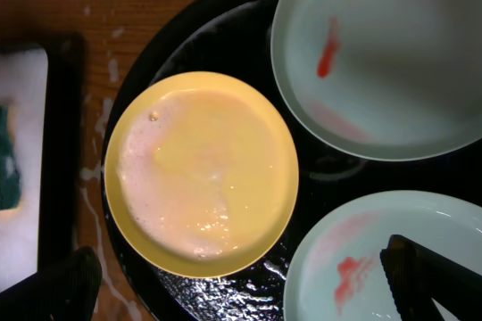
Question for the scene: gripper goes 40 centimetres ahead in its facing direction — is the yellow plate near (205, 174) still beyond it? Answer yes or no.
No.

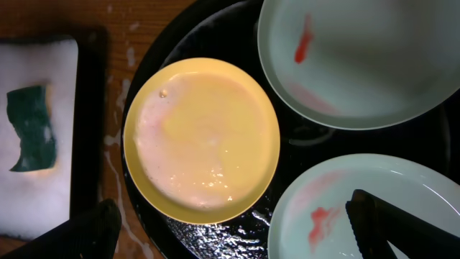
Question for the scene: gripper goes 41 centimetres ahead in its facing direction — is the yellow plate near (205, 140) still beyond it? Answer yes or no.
No.

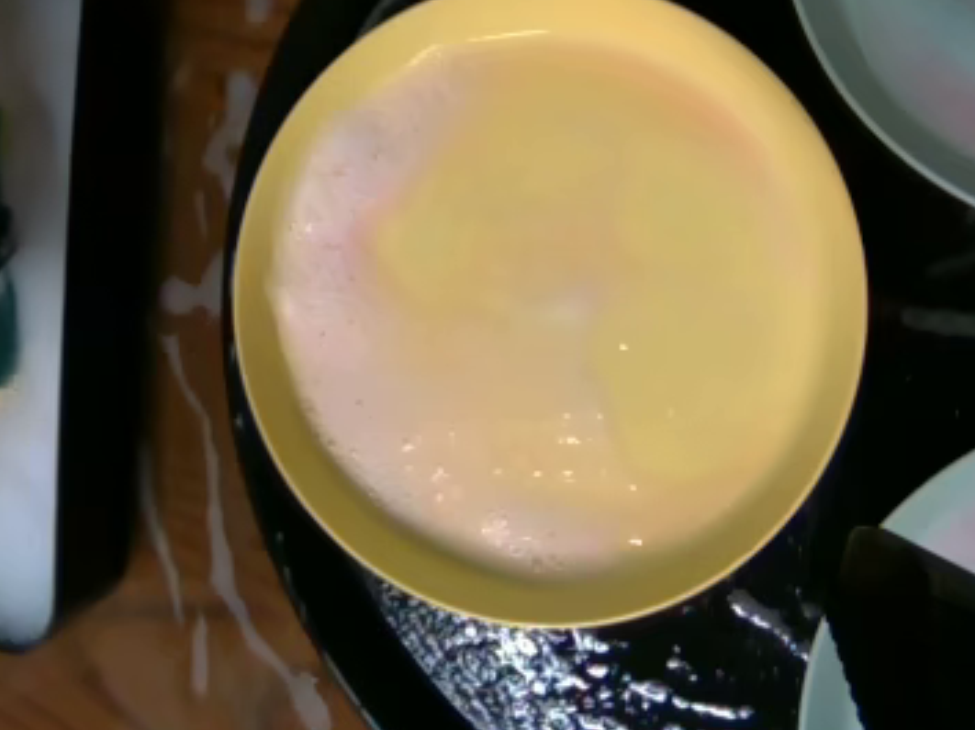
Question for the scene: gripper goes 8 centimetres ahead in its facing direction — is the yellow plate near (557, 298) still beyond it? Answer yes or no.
Yes.

